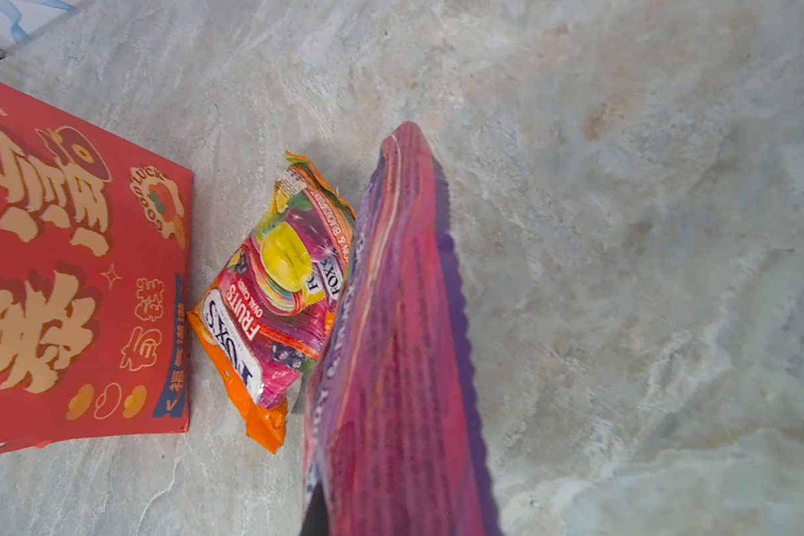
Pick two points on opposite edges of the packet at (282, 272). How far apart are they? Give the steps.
Real size ~ 15.4 cm
Endpoints: (228, 395), (323, 180)
Apparent size = sqrt((323 - 228)**2 + (395 - 180)**2) = 235 px
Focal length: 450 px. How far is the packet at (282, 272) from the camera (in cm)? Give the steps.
Distance = focal length * real size / apparent size = 450 * 15.4 / 235 = 29.5 cm
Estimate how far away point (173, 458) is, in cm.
35.1
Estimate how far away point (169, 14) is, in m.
0.466
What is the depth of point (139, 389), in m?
0.303
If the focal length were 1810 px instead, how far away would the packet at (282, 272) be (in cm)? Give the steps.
Distance = focal length * real size / apparent size = 1810 * 15.4 / 235 = 118.6 cm
